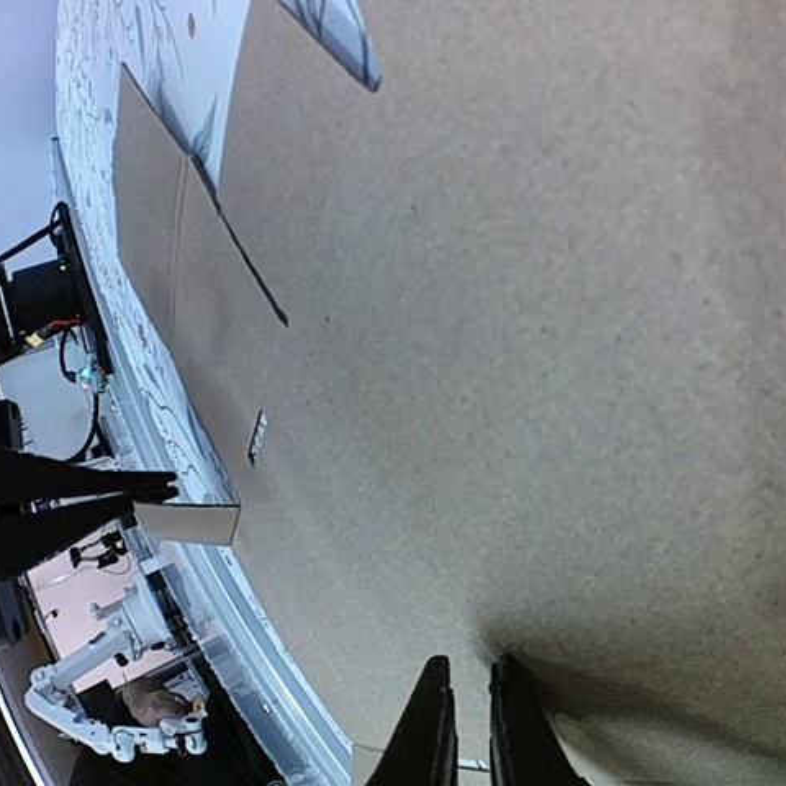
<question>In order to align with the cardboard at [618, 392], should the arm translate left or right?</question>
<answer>Should be right.</answer>
